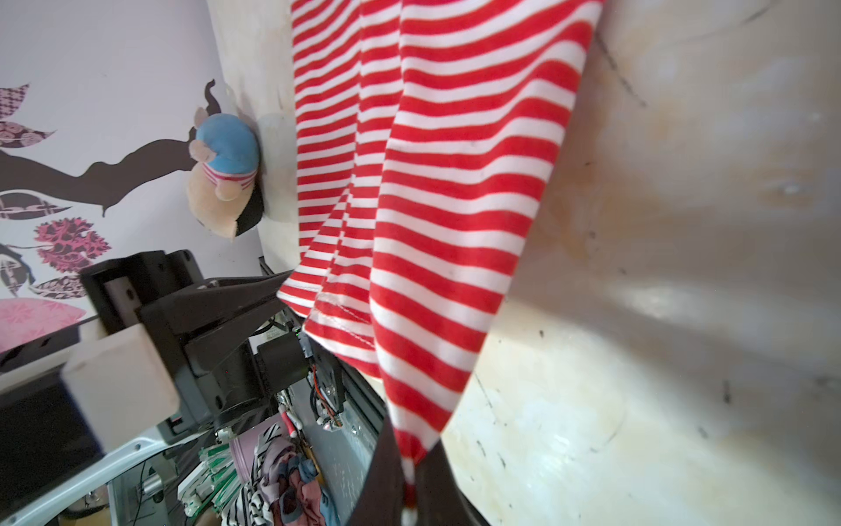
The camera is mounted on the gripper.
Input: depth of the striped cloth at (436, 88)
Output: 11.0 cm
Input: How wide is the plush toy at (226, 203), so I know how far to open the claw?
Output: 9.4 cm
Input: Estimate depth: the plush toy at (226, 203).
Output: 42.0 cm
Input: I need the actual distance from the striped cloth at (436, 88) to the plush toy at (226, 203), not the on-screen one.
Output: 41.3 cm
